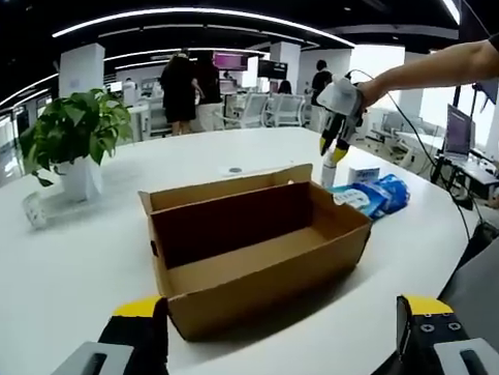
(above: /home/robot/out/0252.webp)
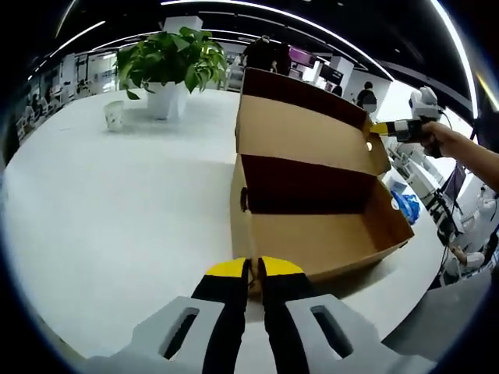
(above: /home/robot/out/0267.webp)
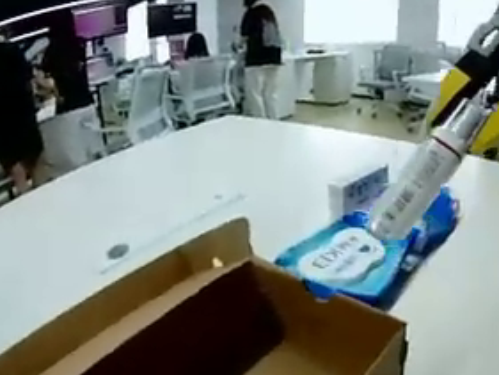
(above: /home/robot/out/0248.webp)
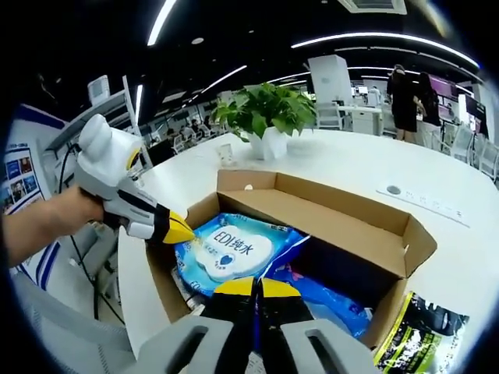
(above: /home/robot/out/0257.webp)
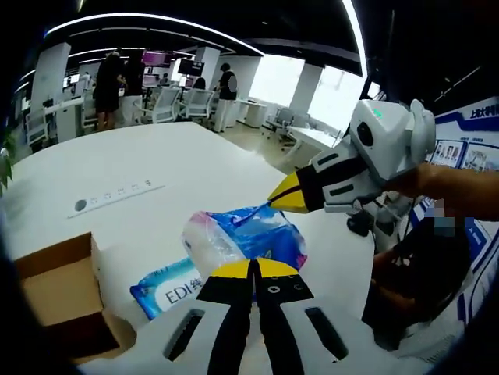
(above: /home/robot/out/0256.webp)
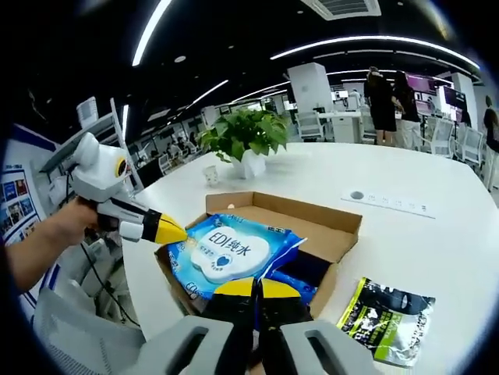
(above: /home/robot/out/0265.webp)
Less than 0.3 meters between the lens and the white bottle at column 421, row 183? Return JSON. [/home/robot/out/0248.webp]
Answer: {"answer": true}
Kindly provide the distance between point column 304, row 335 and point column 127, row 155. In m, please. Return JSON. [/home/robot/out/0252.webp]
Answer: {"answer_m": 0.918}
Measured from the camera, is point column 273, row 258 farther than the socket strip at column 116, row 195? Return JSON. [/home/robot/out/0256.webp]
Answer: {"answer": false}
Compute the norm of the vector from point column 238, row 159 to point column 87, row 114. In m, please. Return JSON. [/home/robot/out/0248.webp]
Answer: {"answer_m": 2.237}
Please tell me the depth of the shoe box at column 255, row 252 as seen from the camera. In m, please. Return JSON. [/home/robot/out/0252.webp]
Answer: {"answer_m": 0.351}
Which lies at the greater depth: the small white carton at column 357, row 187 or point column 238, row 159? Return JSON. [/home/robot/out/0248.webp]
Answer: {"answer": "point column 238, row 159"}
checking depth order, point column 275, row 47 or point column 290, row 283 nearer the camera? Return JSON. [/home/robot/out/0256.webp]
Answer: {"answer": "point column 290, row 283"}
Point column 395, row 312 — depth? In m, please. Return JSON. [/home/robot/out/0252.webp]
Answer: {"answer_m": 0.222}
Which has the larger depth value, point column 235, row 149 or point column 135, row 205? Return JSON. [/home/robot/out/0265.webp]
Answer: {"answer": "point column 235, row 149"}
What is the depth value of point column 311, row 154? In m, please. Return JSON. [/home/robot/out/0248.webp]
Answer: {"answer_m": 0.850}
